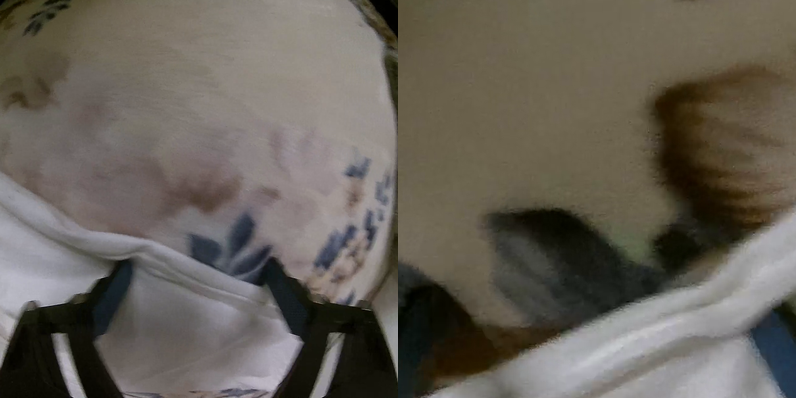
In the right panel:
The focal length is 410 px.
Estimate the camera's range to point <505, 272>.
Around 11.4 cm
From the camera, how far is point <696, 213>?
Around 10.3 cm
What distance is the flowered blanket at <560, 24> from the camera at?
Around 10.0 cm
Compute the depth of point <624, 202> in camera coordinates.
Around 10.5 cm
